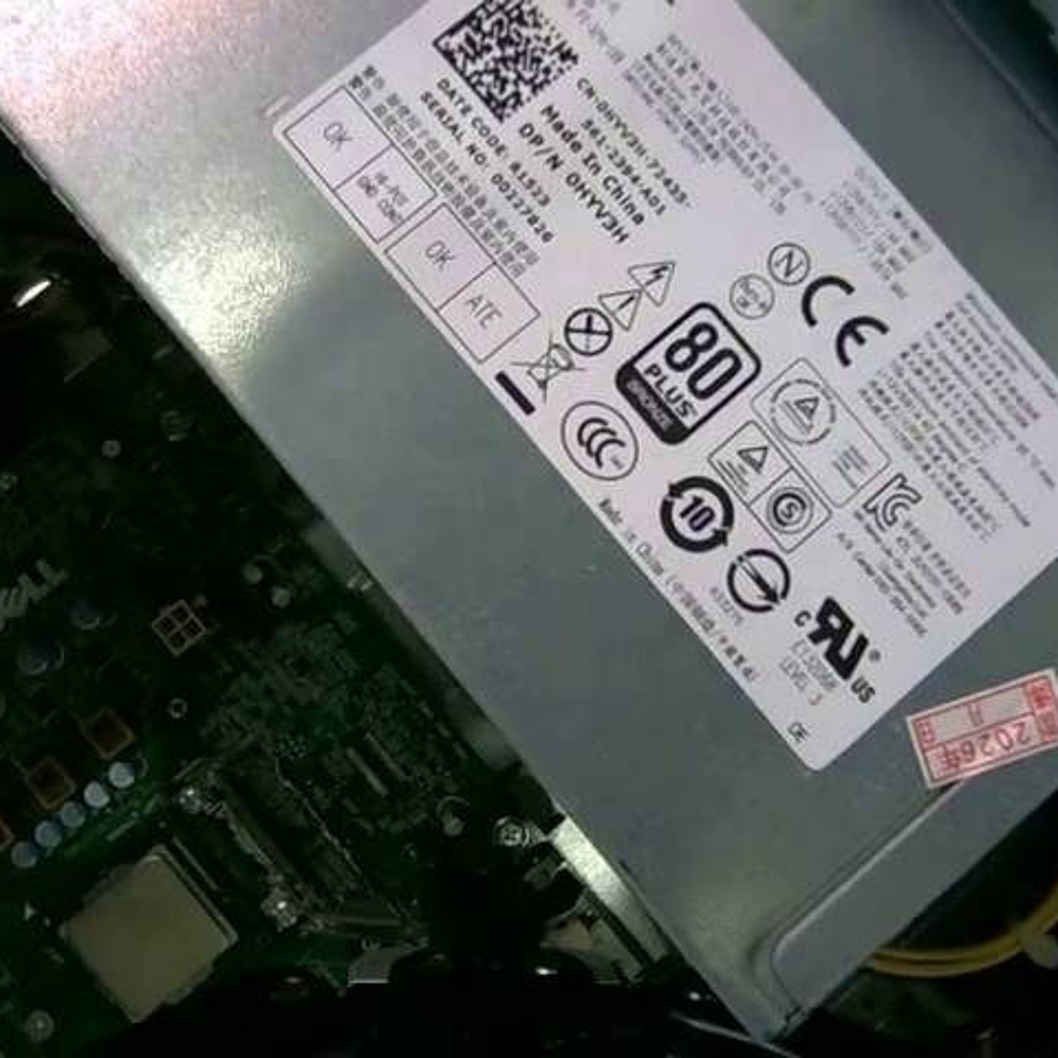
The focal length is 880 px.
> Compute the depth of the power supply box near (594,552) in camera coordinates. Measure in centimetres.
Looks like 7.9 cm.
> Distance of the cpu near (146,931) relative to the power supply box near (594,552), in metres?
I'd say 0.178 m.
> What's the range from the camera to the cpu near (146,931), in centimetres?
The depth is 20.8 cm.
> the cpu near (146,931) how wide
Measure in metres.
0.032 m or so.
